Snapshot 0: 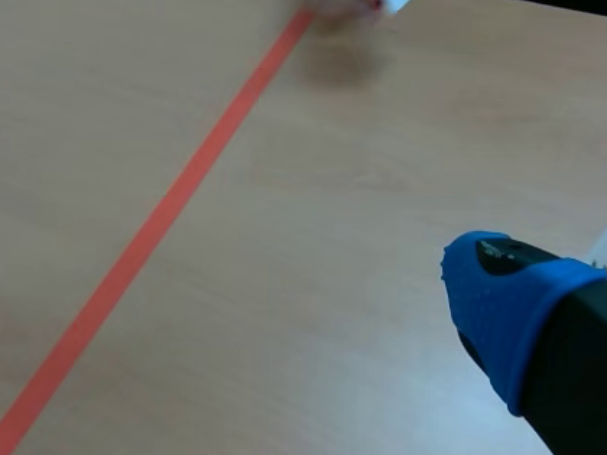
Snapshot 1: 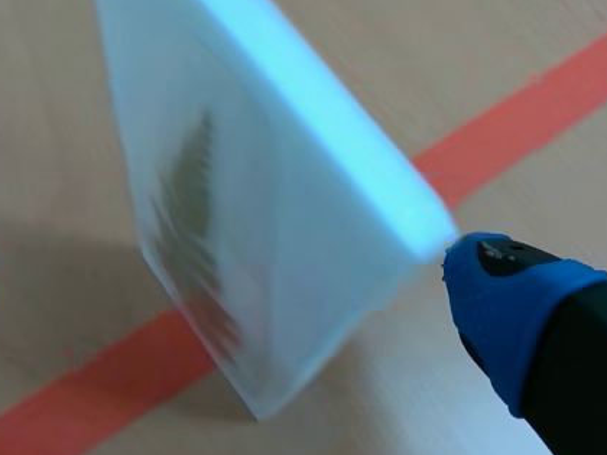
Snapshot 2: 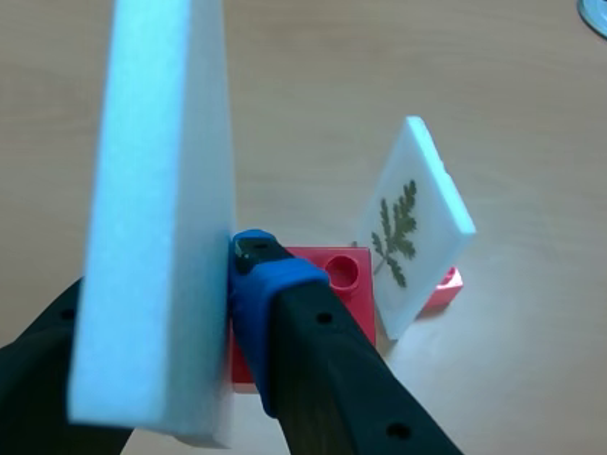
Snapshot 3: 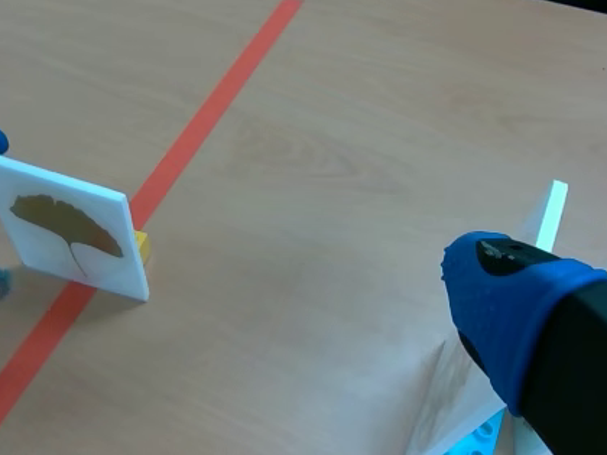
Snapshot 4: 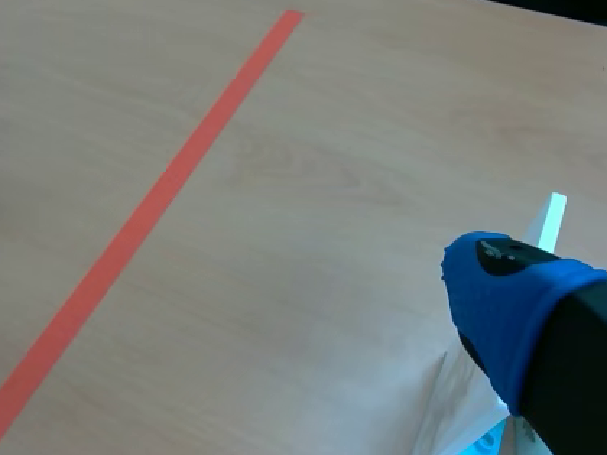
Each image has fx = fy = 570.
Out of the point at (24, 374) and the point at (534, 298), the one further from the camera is the point at (24, 374).
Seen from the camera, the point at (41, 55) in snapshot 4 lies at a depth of 50.8 centimetres.
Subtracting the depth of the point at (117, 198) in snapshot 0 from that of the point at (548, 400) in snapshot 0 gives -36.2 centimetres.
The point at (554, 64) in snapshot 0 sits 54.8 centimetres from the camera.
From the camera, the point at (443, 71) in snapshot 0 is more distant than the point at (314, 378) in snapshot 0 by 17.6 centimetres.
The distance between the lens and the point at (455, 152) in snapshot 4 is 45.8 centimetres.
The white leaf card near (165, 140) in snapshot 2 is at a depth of 6.7 centimetres.
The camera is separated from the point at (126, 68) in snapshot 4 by 50.1 centimetres.
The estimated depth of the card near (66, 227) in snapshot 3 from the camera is 31.3 centimetres.
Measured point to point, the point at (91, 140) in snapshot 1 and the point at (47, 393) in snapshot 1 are 7.9 centimetres apart.
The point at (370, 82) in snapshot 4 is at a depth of 50.4 centimetres.
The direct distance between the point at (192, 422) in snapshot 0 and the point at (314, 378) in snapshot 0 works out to 8.2 centimetres.
